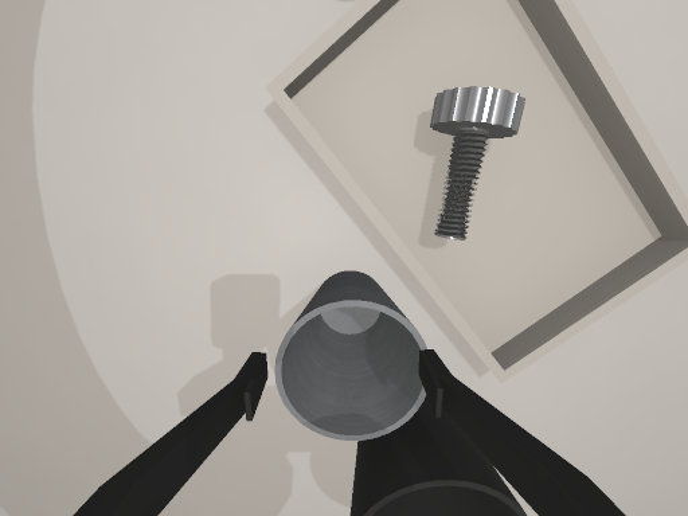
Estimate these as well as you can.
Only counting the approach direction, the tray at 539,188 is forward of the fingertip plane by 9.2 cm.
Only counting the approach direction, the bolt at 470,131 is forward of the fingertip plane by 6.1 cm.
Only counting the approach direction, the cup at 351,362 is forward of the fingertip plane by 5.8 cm.
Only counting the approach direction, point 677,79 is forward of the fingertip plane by 9.5 cm.
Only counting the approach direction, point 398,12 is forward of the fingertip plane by 9.6 cm.
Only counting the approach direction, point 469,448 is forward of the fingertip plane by 0.6 cm.
